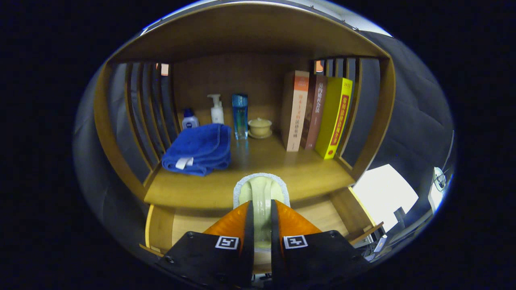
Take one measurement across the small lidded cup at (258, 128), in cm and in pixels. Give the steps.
Physical size ≈ 7.8 cm
Edges: (249, 128), (270, 128)
Size in the image = 270 − 249 = 21 px
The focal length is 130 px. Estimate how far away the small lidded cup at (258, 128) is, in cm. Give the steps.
Distance from the camera = focal length × physical size ÷ size in the image = 130 × 7.8 ÷ 21 = 48.3 cm
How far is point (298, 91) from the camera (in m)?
0.312
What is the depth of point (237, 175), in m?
0.320
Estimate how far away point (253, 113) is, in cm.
51.2
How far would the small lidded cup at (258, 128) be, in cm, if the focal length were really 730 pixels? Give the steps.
Distance from the camera = focal length × physical size ÷ size in the image = 730 × 7.8 ÷ 21 = 271.1 cm
